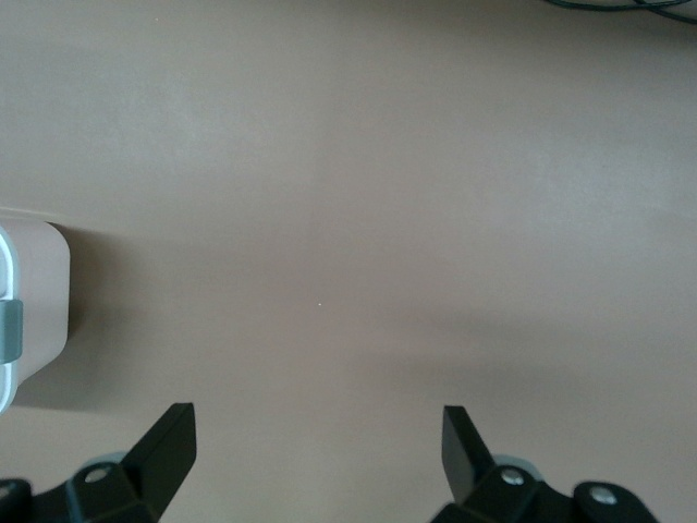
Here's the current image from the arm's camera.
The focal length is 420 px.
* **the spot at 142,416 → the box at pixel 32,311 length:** 8.6 inches
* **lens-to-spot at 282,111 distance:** 21.3 inches
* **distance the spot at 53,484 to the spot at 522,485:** 28.9 inches
